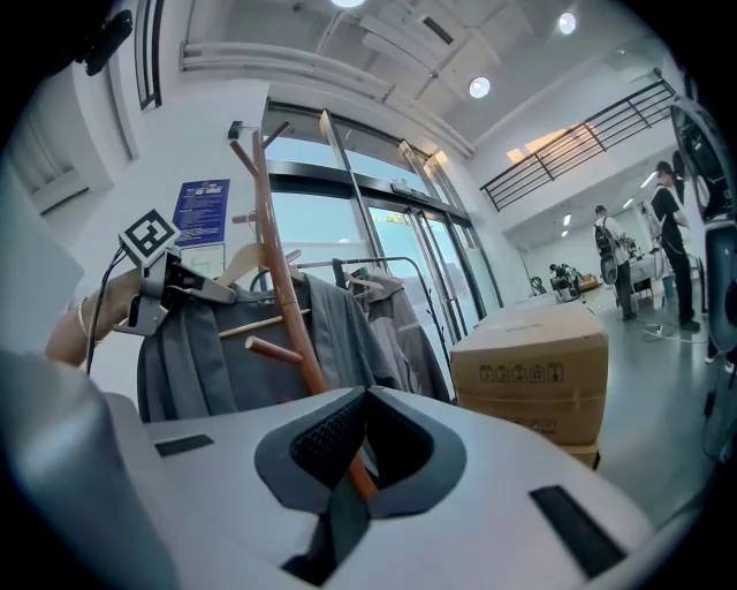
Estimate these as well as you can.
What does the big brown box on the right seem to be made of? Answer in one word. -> Cardboard
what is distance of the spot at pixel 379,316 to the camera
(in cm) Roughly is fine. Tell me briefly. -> It's 87 cm away.
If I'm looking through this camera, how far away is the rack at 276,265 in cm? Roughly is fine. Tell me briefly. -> Maybe 27 cm.
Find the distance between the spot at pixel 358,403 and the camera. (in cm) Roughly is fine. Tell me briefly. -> 10 cm, roughly.
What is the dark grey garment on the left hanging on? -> A clothes hanger
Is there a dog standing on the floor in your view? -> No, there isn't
